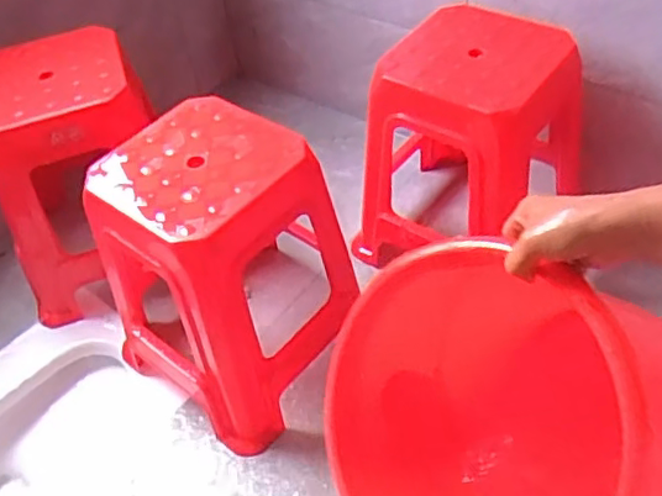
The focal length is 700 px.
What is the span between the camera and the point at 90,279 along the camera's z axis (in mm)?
1540

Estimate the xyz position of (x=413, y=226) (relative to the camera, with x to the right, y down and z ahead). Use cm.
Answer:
(17.4, -4.6, 148.5)

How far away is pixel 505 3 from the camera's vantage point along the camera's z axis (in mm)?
1429

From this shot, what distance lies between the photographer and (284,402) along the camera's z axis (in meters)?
1.384

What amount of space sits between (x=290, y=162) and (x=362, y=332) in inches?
17.67

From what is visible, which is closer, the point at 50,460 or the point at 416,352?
the point at 416,352

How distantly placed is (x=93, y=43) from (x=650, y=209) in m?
1.277

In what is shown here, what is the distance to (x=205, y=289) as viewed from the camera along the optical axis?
3.736ft

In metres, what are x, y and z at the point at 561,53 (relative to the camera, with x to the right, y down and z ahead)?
(0.412, -0.348, 1.236)

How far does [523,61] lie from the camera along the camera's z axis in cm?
125.8

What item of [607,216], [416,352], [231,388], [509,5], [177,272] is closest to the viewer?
[607,216]

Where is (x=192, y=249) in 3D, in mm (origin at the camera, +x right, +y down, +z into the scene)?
(-209, 2, 1063)

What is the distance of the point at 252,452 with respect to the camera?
1310 millimetres

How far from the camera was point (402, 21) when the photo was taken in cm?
167.6

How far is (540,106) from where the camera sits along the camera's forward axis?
1234mm

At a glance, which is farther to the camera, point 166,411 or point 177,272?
point 166,411

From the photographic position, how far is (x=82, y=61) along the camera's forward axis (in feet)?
4.621

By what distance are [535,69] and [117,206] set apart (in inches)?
29.58

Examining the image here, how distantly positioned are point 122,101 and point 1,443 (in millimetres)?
740

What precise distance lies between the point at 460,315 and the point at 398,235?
0.756 metres

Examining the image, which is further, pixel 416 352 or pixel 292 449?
pixel 292 449

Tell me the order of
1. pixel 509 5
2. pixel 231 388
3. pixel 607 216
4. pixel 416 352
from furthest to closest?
pixel 509 5 → pixel 231 388 → pixel 416 352 → pixel 607 216

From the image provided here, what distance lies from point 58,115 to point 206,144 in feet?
1.044
